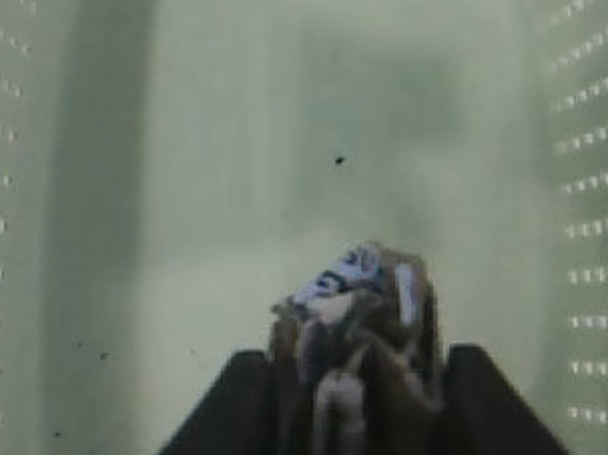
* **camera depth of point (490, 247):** 0.244m
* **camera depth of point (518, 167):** 0.247m
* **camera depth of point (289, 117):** 0.247m
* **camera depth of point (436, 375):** 0.114m
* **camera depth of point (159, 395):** 0.236m
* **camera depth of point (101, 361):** 0.236m
